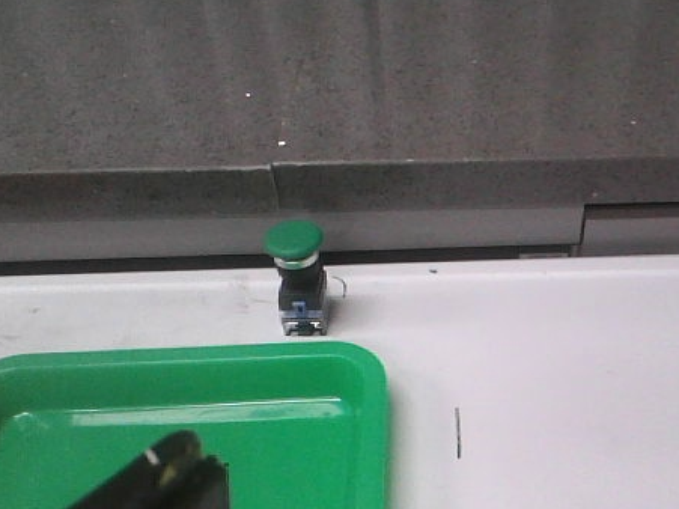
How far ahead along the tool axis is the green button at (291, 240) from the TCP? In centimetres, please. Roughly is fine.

Roughly 36cm.

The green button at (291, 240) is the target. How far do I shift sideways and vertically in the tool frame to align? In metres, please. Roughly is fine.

Move 0.11m to the left and 0.08m down.

